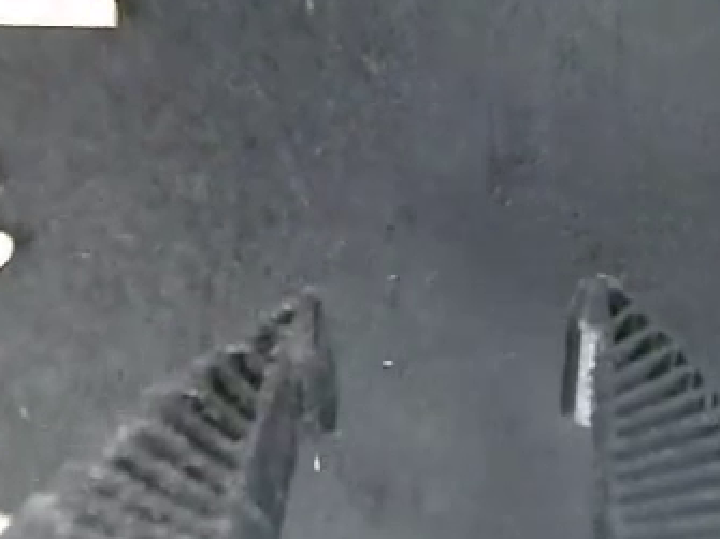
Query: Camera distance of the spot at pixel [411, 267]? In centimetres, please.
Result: 17.1
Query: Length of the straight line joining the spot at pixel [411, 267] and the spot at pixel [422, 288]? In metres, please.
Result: 0.004
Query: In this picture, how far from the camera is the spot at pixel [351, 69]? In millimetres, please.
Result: 165
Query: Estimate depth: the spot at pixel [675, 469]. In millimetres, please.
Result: 97
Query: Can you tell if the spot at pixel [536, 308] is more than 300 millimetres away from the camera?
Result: Nope
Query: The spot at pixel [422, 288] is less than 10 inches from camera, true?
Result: Yep
